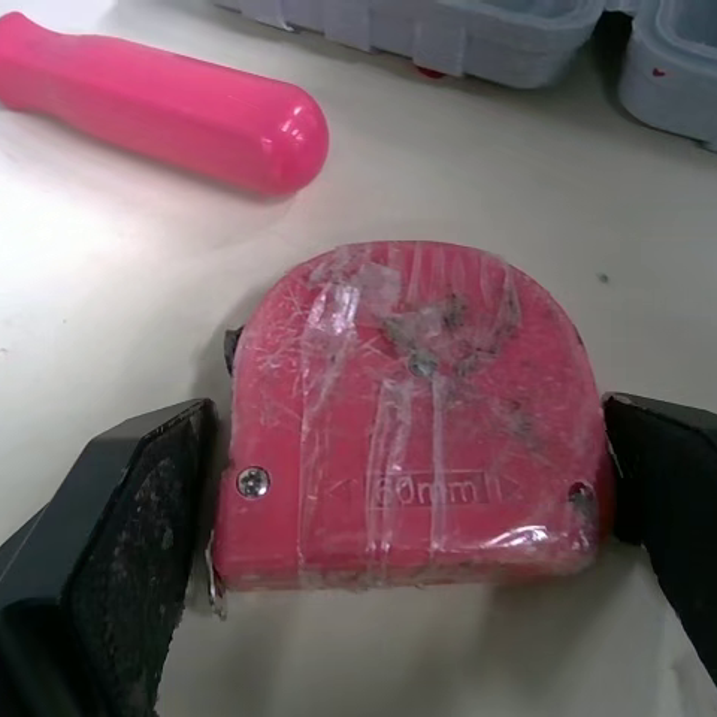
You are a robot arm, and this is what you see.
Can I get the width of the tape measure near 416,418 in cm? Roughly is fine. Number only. 6
